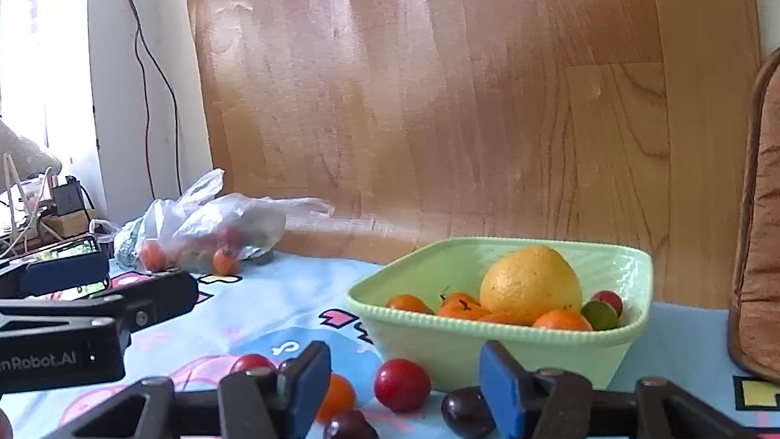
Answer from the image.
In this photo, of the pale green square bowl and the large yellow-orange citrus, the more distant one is the large yellow-orange citrus.
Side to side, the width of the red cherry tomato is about 3.0 centimeters.
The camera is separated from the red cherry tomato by 23.2 centimeters.
